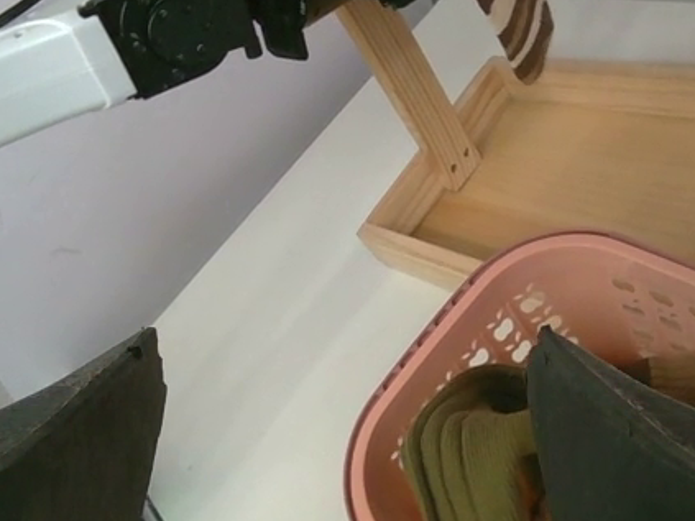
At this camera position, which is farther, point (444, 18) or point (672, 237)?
point (444, 18)

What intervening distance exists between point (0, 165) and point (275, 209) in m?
0.311

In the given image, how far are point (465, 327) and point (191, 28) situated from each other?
21.7 cm

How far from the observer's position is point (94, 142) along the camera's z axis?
0.831m

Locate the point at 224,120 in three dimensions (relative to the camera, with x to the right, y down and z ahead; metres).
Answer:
(-0.157, -0.178, 0.907)

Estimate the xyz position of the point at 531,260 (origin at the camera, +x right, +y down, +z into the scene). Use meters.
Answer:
(0.099, 0.000, 0.380)

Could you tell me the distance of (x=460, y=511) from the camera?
0.973 ft

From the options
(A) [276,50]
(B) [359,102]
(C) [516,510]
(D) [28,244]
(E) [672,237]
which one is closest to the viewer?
(C) [516,510]

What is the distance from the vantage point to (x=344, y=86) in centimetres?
98.5

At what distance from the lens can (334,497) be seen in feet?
1.866

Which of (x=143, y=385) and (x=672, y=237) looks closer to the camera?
(x=143, y=385)

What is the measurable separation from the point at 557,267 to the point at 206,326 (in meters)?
0.511

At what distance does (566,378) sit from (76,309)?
852 millimetres

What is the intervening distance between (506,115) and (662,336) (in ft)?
1.271

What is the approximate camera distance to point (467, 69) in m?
0.818

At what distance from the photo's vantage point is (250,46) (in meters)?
0.397

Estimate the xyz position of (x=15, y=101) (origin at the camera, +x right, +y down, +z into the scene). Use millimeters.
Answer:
(-175, -84, 373)

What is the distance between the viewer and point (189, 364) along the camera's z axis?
781 millimetres

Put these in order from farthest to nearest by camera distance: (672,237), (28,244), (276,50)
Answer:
(28,244)
(672,237)
(276,50)

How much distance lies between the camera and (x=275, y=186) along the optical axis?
3.208 feet

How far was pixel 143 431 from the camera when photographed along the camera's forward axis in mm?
130

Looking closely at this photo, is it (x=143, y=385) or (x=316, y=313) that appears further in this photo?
(x=316, y=313)

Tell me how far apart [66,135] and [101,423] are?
0.777 meters
